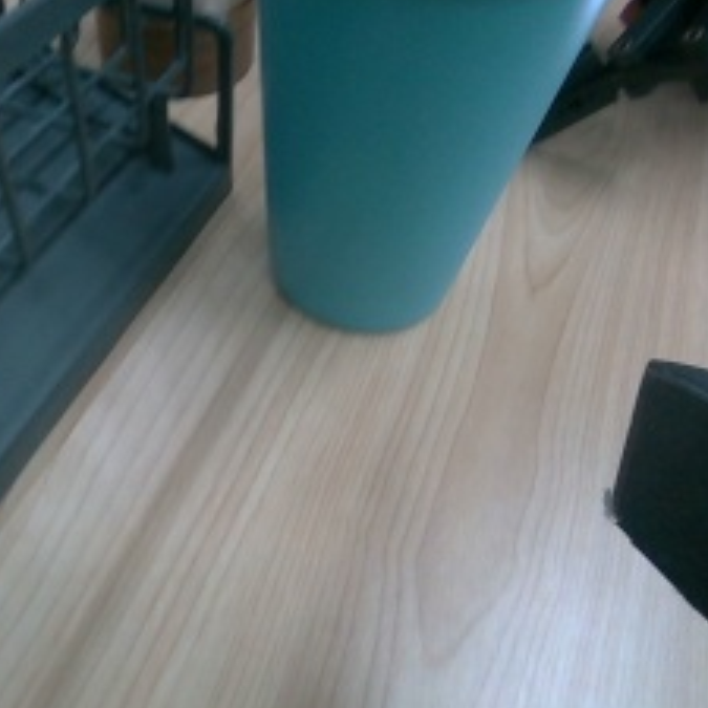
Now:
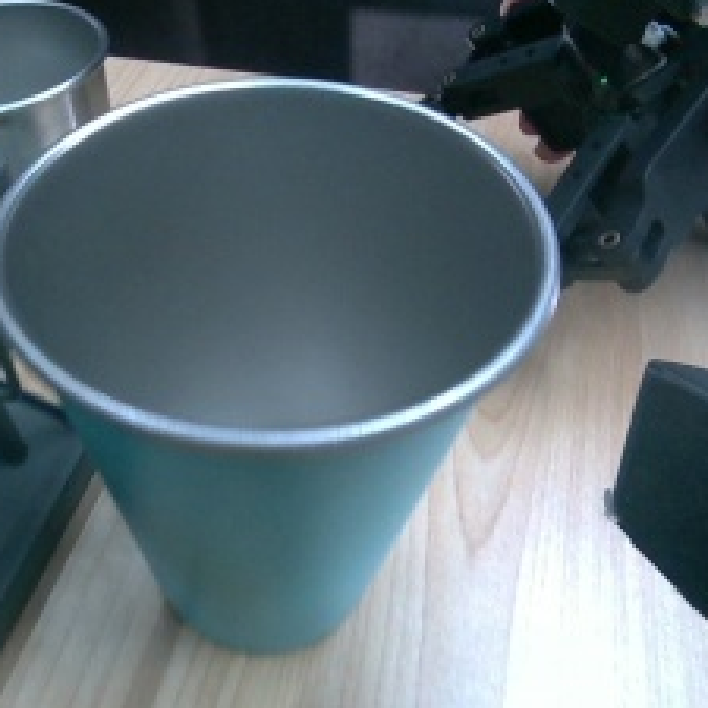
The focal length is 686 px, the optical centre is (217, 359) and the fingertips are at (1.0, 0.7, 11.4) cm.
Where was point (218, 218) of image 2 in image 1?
out of view
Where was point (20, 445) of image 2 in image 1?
[170, 160]
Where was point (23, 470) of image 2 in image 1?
[170, 181]
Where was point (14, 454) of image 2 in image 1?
[164, 165]
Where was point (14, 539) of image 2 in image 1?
[156, 231]
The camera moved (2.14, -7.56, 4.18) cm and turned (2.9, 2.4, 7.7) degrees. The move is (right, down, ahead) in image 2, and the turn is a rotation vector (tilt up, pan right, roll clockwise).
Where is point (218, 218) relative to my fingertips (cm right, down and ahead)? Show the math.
In image 1: out of view, so can't triangulate
Depth ≈ 14.7 cm
Right of the camera = (x − centre x) × depth ÷ focal length = (218 − 217) × 14.7 ÷ 686 = 0.0 cm
Down from the camera = (y − centre y) × depth ÷ focal length = (218 − 359) × 14.7 ÷ 686 = -3.0 cm
Offset = (right, down, depth) − fingertips = (0.0, -3.0, 14.7) − (1.0, 0.7, 11.4) = (-1.0, -3.7, 3.3) cm
If I closed now, would that point be between the fingertips? no
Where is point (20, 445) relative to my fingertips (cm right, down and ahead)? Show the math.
In image 1: (170, 160)
Lens distortion: small
With the camera's turn undone = (170, 160) rotated by (-2.9, -2.4, -7.7) degrees = (118, 206)
Parallax in y = 206 − 445 = -239 px
Pixels from centre = 206 − 359 = -153 px
Depth = (focal length × move down − pixels from centre × move ahead) ÷ parallax = (686 × (-7.56) − (-153) × 4.18) ÷ (-239) = (-5186.16 − (-639.54)) ÷ (-239) = -4546.62 ÷ (-239) = 19.0 cm
Right of the camera = (x − centre x) × depth ÷ focal length = (20 − 217) × 19.0 ÷ 686 = -5.5 cm
Down from the camera = (y − centre y) × depth ÷ focal length = (445 − 359) × 19.0 ÷ 686 = 2.4 cm
Offset = (right, down, depth) − fingertips = (-5.5, 2.4, 19.0) − (1.0, 0.7, 11.4) = (-6.5, 1.7, 7.6) cm
If I closed now, would that point be between the fingertips? no
